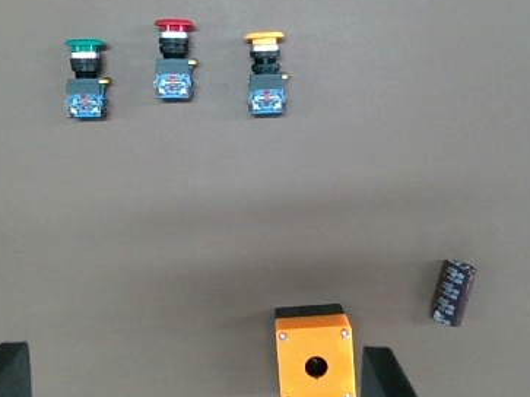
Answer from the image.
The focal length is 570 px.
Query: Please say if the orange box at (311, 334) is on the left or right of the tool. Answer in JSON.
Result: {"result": "right"}
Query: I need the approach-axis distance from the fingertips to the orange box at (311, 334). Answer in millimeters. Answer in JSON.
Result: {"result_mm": 355}
